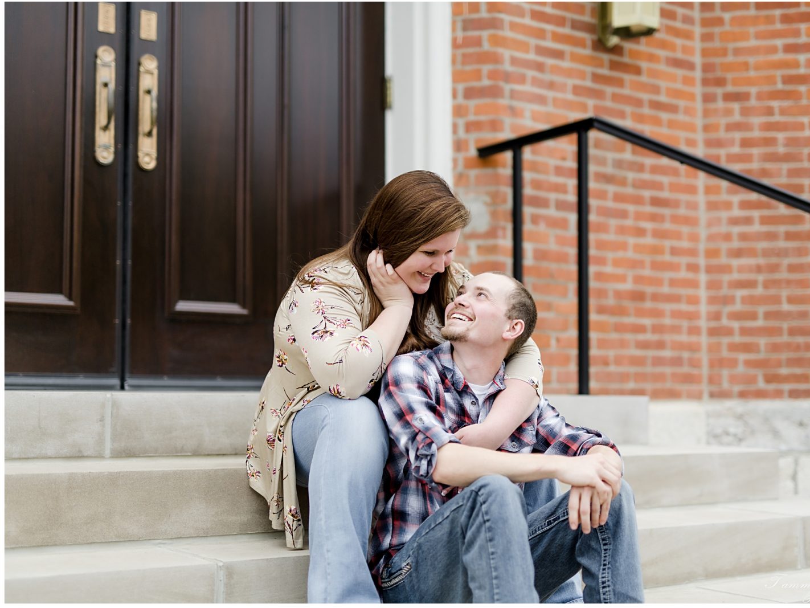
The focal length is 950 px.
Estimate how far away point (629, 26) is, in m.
4.070
